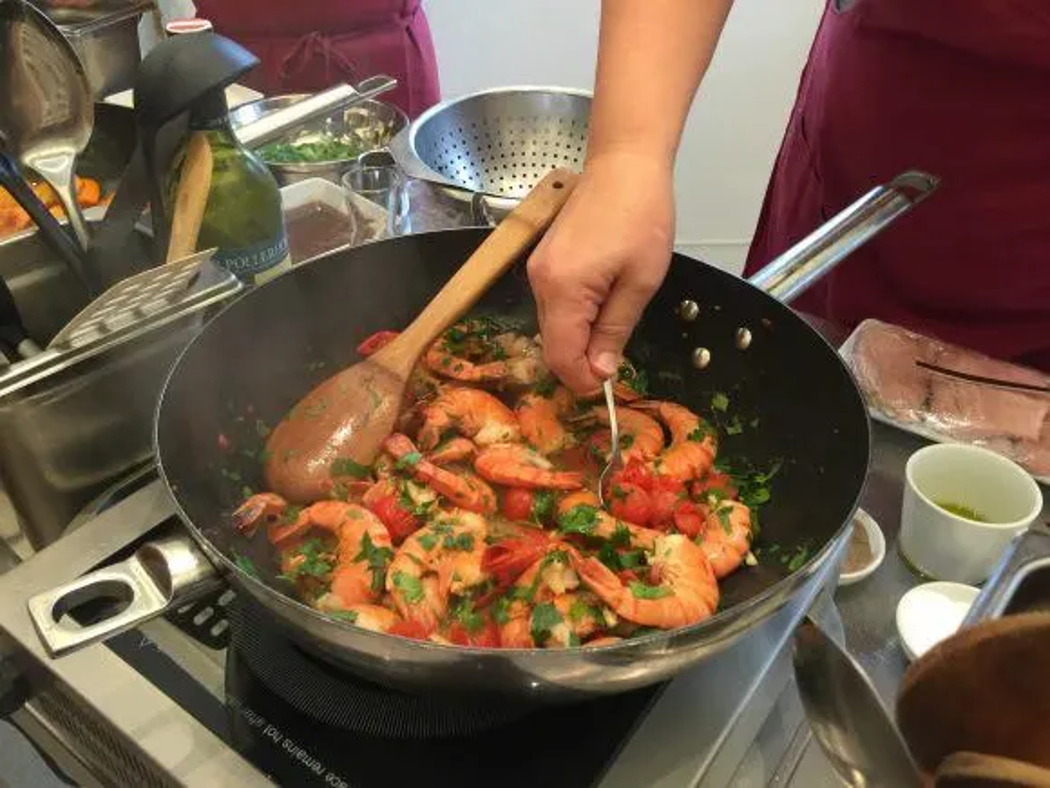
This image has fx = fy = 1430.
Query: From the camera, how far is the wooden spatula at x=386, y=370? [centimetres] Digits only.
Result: 80.1
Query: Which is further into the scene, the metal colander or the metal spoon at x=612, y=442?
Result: metal colander
